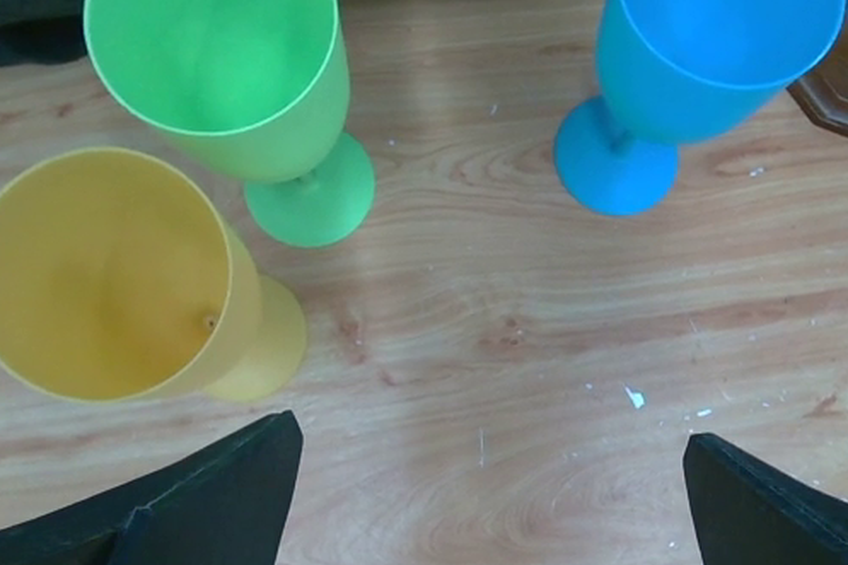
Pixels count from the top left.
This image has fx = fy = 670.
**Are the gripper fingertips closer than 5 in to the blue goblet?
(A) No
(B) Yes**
A

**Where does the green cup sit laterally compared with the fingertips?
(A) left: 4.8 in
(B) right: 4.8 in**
A

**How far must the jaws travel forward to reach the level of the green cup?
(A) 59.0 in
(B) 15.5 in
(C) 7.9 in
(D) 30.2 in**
C

